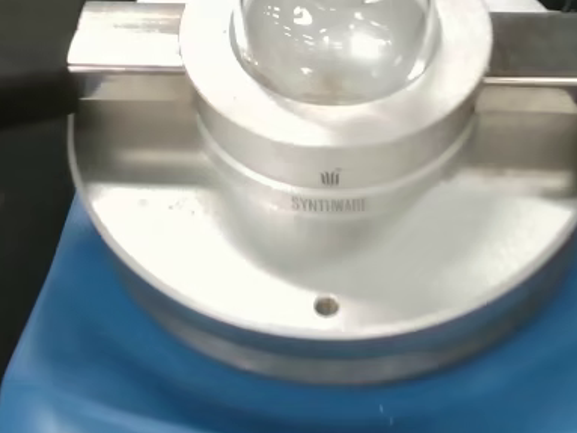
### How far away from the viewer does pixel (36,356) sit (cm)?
26 cm.

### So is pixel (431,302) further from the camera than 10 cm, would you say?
Yes.

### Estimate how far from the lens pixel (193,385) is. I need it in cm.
26 cm.

